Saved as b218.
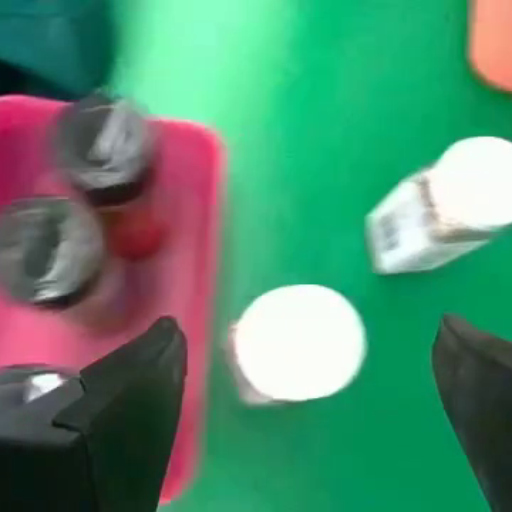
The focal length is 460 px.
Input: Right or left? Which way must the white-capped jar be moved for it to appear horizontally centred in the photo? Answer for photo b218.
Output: left
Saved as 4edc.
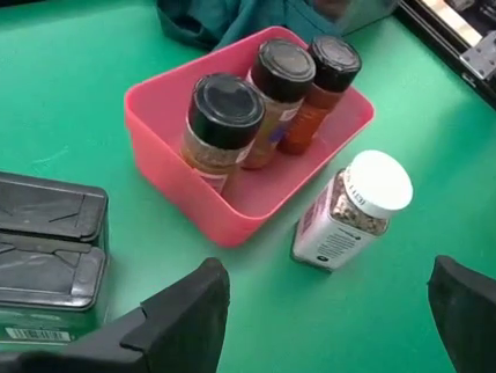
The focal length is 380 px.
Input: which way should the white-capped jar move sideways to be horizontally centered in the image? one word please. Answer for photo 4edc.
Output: left
